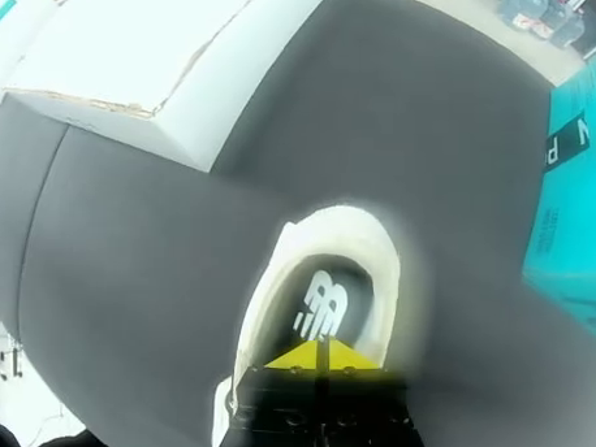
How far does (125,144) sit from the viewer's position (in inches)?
9.59

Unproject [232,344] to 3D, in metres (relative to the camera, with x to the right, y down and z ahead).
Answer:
(-0.057, 0.101, 0.211)

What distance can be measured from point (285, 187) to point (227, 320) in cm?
12.1

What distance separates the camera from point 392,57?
241 mm

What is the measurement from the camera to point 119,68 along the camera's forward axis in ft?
0.473

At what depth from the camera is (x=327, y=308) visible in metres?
0.144

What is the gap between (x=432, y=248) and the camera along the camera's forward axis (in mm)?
212

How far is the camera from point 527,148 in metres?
0.220

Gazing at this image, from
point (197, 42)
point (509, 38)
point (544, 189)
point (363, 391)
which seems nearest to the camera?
point (363, 391)

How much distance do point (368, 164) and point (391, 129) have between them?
1.67 inches

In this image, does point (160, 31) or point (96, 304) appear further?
point (96, 304)

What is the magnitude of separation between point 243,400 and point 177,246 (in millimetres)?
181

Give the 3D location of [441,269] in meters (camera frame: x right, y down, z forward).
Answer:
(0.122, 0.039, 0.210)

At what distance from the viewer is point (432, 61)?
23.9 cm

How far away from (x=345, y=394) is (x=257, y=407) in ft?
0.090

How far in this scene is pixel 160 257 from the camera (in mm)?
225
